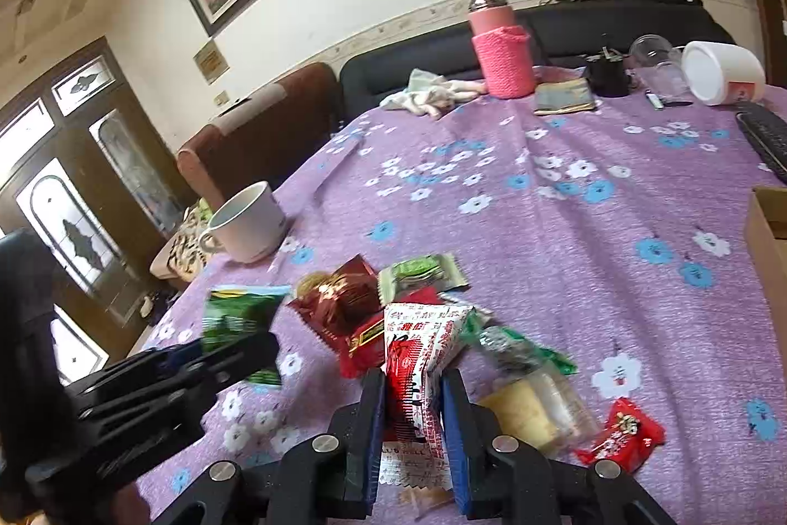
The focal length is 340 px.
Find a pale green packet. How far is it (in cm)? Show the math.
Position in the image: (437, 270)
Edges: (378, 286), (458, 267)
Span in the image = √((458 − 378)² + (286 − 267)²) = 82 px
Actual span ≈ 5.5 cm
Depth = focal length × actual span ÷ span in the image = 340 × 5.5 ÷ 82 = 22.8 cm
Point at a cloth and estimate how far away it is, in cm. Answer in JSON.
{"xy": [597, 228], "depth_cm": 19.8}
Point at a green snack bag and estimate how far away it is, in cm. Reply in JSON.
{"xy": [237, 310], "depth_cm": 16.5}
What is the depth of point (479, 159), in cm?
33.2
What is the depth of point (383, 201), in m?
0.34
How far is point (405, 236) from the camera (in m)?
0.28
